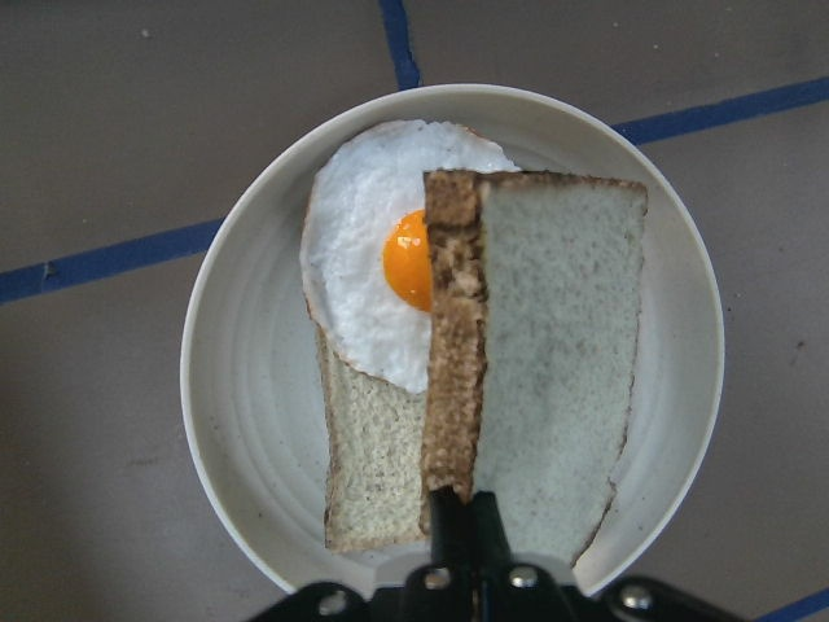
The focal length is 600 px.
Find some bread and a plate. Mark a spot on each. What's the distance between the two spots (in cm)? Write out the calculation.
Bread: at (536, 252), depth ≈ 14.8 cm
Plate: at (251, 394), depth ≈ 20.9 cm
Gap across the image ≈ 9.7 cm
Depth gap = 20.9 − 14.8 = 6.1 cm
Total distance = √(gap across the image² + depth gap²) = √(9.7² + 6.1²) = 11.5 cm
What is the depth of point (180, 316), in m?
0.215
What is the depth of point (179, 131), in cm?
20.8
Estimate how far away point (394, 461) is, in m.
0.215
